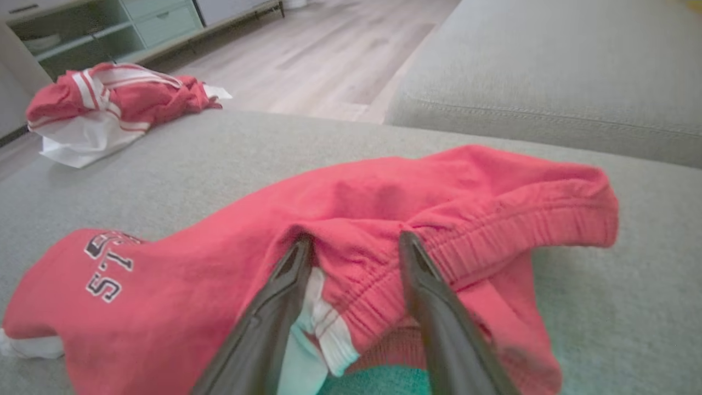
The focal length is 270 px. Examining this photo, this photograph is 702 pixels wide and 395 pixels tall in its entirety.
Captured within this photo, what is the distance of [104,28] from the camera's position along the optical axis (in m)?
1.461

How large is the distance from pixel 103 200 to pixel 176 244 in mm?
190

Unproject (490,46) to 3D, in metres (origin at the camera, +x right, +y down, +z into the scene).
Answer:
(0.221, -0.277, 0.423)

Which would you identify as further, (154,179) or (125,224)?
(154,179)

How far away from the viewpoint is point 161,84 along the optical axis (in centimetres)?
34.6

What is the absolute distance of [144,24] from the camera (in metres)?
1.522

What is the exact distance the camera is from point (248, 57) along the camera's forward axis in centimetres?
177.6

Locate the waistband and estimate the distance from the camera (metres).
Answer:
(375, 302), 0.092 metres

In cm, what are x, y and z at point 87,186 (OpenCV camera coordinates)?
(-25.9, -3.2, 25.5)

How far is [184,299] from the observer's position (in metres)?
0.101

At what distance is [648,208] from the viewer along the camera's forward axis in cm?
16.2

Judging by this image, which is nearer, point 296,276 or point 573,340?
point 296,276

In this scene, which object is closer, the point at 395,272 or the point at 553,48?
the point at 395,272

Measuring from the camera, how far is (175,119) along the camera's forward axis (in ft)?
1.194

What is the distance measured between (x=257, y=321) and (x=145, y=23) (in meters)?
2.224

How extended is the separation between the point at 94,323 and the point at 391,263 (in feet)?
0.392

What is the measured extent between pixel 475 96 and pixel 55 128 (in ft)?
1.627

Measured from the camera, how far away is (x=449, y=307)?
0.073 meters
